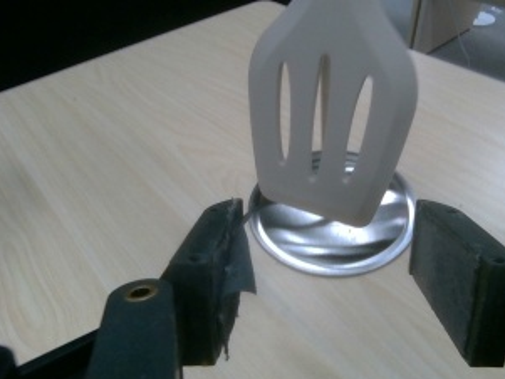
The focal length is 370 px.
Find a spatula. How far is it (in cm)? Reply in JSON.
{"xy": [331, 37], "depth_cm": 13.8}
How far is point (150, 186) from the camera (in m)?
0.345
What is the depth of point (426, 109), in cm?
41.2
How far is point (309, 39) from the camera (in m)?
0.141
